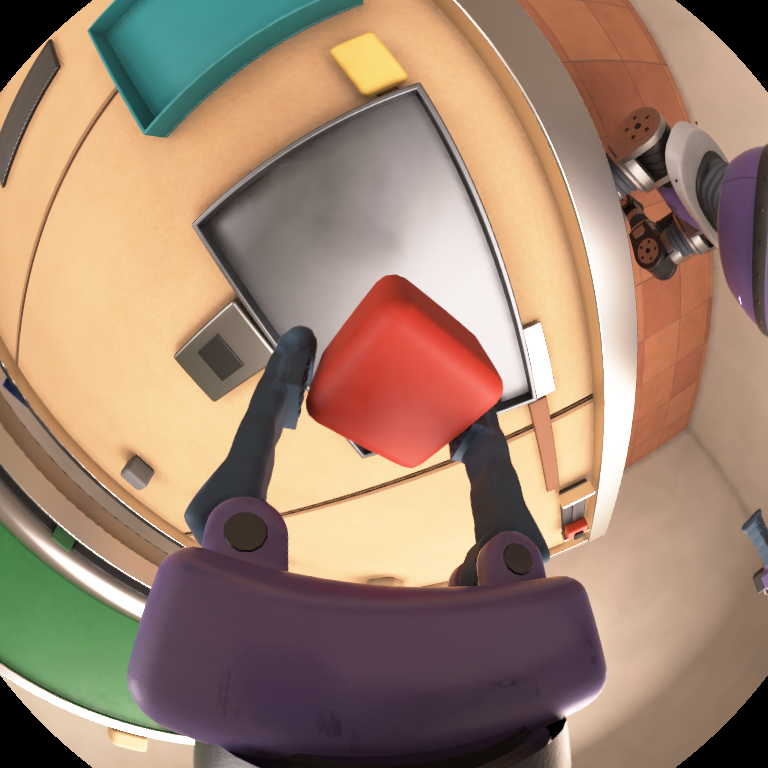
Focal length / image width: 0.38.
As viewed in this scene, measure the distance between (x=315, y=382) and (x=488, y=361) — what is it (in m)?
0.060

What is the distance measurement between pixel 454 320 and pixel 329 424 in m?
0.061

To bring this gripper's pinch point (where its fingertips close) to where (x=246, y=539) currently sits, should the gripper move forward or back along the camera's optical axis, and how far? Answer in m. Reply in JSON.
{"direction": "back", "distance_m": 0.088}

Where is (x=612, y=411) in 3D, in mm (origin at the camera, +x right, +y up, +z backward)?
(305, -37, -303)

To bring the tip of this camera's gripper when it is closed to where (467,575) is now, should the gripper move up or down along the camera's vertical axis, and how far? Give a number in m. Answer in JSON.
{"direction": "down", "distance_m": 0.055}

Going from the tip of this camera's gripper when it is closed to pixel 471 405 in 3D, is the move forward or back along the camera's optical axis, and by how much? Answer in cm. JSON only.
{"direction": "back", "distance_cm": 4.2}

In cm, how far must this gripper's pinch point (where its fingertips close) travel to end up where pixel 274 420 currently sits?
6.4

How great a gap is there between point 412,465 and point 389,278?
7.2 cm

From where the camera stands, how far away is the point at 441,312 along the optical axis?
102 mm

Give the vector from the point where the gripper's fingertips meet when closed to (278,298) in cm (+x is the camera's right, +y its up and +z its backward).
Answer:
(-9.7, 7.4, -11.2)

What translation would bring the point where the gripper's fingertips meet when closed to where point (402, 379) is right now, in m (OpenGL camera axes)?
(0.006, -0.003, 0.048)

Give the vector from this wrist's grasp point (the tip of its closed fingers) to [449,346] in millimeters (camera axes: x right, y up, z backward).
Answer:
(20, 7, 52)

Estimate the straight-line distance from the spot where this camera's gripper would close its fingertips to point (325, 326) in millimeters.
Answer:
148

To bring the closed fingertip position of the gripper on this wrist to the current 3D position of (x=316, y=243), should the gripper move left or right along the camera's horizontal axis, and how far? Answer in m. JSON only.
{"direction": "left", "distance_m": 0.056}

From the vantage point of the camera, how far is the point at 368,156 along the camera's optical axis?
17.5cm

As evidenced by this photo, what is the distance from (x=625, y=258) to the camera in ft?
0.635

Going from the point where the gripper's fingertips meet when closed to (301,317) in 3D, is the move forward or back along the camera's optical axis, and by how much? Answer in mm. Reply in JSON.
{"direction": "forward", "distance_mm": 123}

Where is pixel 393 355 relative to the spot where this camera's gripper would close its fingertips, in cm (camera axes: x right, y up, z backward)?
(0.3, 0.4, 5.3)

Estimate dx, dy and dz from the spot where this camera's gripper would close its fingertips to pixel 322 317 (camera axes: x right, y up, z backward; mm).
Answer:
(-56, 57, -123)

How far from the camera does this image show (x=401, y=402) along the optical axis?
0.092 meters
